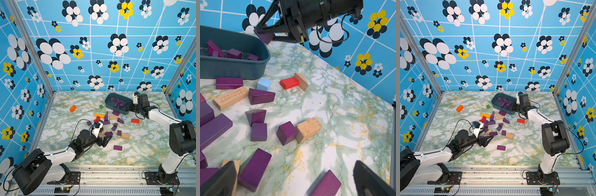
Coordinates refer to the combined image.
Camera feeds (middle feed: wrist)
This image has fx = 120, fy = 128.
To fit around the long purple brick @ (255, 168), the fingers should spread 0.029 m.
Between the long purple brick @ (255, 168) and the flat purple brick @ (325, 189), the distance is 0.121 m.
